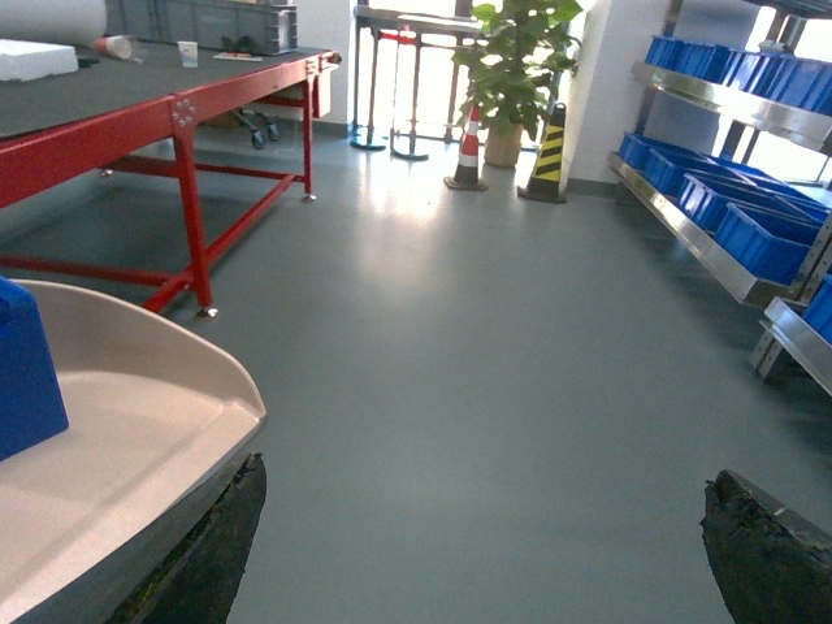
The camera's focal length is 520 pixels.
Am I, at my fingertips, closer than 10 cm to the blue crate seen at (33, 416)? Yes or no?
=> No.
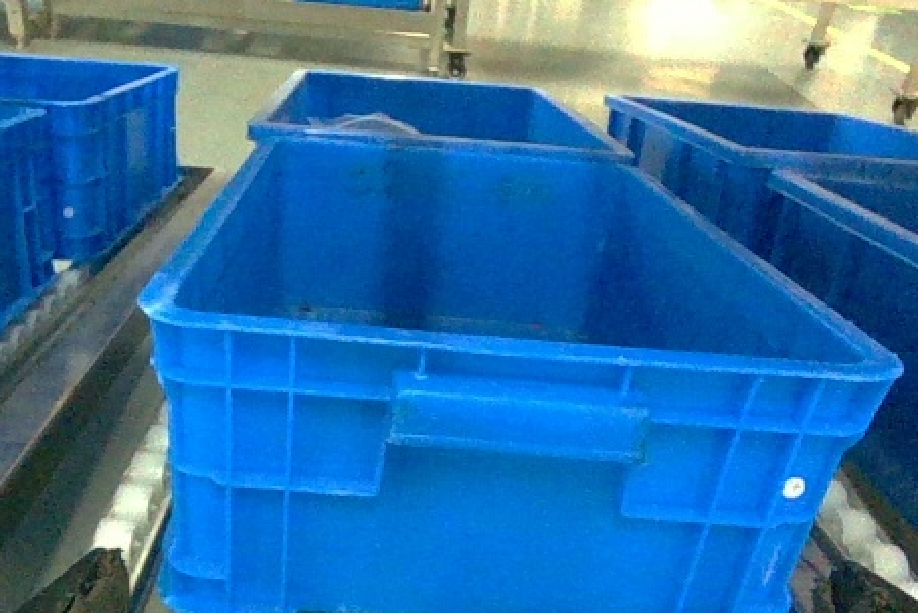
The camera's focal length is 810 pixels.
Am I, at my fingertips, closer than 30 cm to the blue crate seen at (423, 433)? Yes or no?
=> Yes.
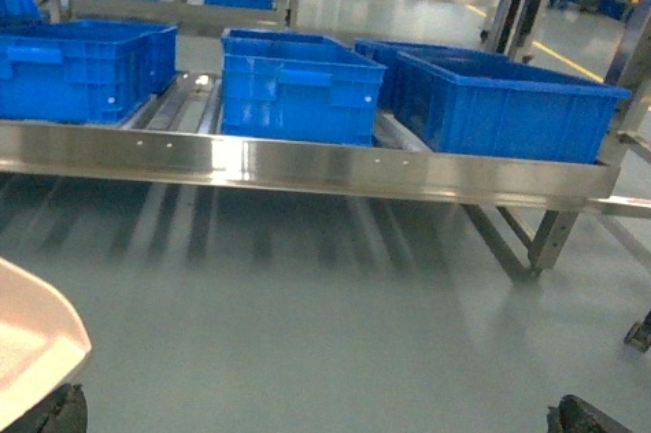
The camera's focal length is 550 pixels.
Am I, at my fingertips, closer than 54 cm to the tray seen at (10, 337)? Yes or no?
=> Yes.
